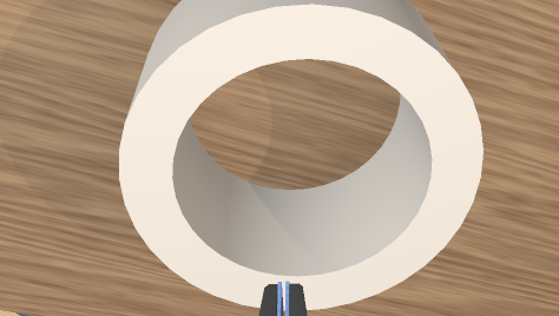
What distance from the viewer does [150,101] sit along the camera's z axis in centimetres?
18.2

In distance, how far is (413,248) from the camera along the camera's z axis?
0.698ft

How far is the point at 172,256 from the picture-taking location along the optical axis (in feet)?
0.691

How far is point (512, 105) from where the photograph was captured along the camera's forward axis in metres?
0.241

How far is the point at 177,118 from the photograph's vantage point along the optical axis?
18.5cm

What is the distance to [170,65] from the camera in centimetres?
17.6
